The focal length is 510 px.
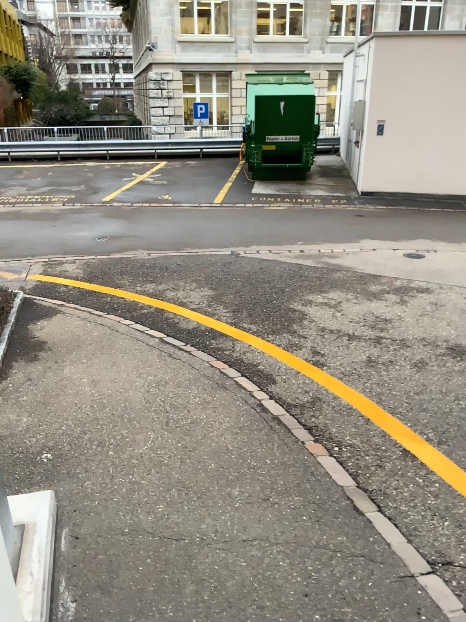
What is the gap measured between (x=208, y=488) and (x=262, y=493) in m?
0.29

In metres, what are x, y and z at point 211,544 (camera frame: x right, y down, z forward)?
(-0.10, 1.12, 2.41)

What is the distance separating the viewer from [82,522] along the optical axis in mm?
2520

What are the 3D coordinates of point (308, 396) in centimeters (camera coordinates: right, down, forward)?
(55, 66, 372)

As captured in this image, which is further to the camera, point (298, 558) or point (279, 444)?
point (279, 444)

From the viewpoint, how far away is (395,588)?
7.15ft

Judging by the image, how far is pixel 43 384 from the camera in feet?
12.5

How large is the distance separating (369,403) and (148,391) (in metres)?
1.56

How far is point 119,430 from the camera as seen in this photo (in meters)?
3.25

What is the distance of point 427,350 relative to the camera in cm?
444

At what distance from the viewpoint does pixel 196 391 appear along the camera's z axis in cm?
374

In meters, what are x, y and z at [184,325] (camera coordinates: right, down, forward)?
(-0.45, 0.20, 4.89)

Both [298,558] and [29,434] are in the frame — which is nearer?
[298,558]

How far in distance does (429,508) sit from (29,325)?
3.75 m

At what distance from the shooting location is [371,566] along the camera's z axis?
7.48 feet

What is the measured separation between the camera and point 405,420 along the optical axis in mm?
3395

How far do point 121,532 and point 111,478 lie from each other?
397 mm

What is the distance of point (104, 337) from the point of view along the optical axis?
4609mm

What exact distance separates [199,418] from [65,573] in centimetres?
134

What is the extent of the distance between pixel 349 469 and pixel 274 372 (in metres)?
1.25
